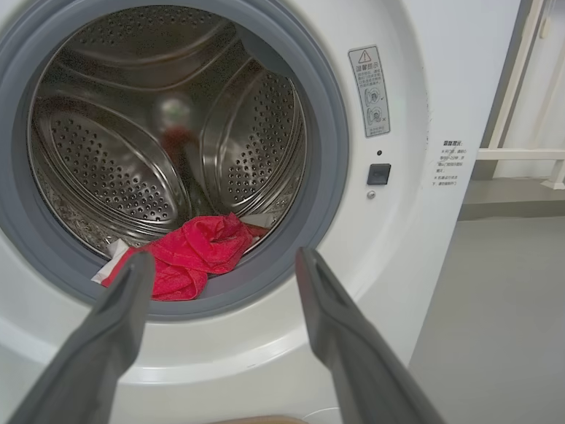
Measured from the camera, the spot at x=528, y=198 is 142.5 cm away.
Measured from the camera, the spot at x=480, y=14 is 30.2 cm away.
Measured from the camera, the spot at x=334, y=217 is 36.9 cm away.
